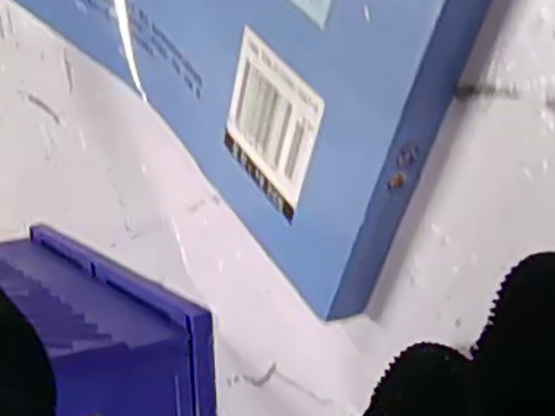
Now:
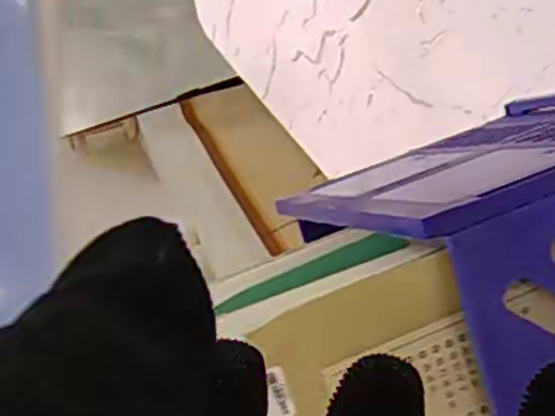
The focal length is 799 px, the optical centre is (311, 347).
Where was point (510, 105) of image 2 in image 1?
[36, 227]
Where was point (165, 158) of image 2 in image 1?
out of view
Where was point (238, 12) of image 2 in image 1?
out of view
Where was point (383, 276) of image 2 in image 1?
out of view
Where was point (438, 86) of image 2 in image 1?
out of view
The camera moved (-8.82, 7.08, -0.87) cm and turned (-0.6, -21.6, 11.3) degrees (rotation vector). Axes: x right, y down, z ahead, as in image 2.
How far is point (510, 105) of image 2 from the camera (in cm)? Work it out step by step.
Match in image 1: (36, 227)
Lens distortion: small
Corrected for the turn = (36, 227) rotated by (0.6, 21.6, -11.3) degrees = (328, 250)
Shift in x = 328 - 510 = -182 px
Pixels from centre = 328 - 311 = 17 px
Depth = (focal length × move right - pixels from centre × move ahead) / shift = (799 × (-8.82) - 17 × (-0.87)) / (-182) = (-7047.18 - (-14.79)) / (-182) = -7032.39 / (-182) = 38.6 cm
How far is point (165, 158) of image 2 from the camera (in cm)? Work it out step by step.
Match in image 1: out of view, so can't triangulate
Estimated depth ≈ 115.2 cm
